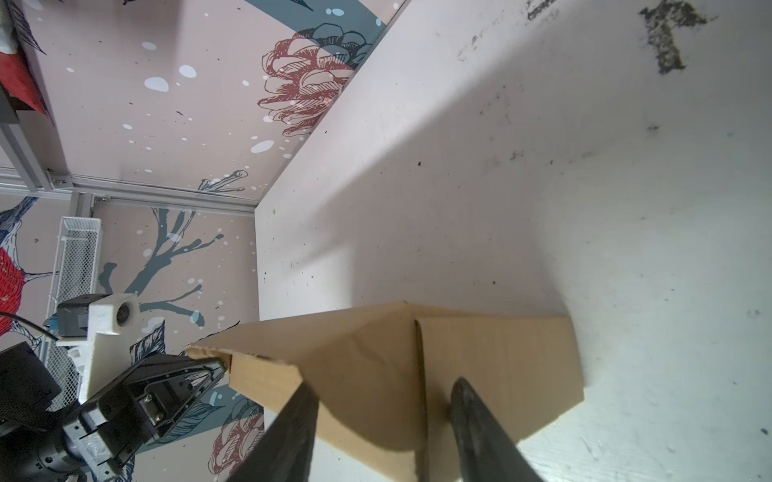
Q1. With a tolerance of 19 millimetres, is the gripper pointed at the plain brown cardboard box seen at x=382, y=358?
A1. yep

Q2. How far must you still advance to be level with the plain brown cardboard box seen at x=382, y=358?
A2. 0.6 centimetres

